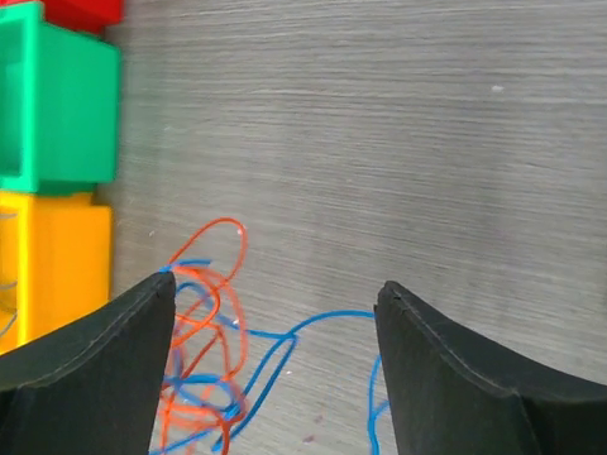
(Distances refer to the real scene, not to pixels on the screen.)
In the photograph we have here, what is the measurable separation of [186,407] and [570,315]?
0.257 m

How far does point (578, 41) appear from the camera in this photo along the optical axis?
0.776 ft

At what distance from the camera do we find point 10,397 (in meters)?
0.059

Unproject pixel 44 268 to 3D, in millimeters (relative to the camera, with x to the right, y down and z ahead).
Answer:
(-174, 28, 325)

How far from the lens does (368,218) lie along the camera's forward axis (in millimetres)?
287

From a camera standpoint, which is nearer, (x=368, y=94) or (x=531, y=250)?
(x=531, y=250)

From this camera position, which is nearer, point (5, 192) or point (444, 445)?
point (444, 445)

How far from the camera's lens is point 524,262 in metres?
0.251

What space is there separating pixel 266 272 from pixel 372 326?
0.077 m

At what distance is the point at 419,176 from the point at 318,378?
13.6cm

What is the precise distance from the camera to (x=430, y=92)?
0.268 meters

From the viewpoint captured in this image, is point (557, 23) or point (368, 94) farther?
point (368, 94)

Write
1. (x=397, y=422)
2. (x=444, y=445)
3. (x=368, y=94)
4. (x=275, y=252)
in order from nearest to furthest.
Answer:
(x=444, y=445)
(x=397, y=422)
(x=368, y=94)
(x=275, y=252)

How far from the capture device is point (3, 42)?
0.360 metres

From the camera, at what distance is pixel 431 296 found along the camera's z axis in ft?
0.893

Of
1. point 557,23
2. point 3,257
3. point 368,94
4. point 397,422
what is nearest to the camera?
point 397,422

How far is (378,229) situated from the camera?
0.933 feet

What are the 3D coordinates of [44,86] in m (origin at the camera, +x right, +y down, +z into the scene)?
(-0.167, -0.091, 0.311)

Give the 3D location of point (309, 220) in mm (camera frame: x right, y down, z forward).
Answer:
(3, -4, 304)

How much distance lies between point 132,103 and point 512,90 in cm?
26.4

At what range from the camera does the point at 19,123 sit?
0.429 metres

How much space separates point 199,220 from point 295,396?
0.440ft

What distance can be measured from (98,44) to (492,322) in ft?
1.040
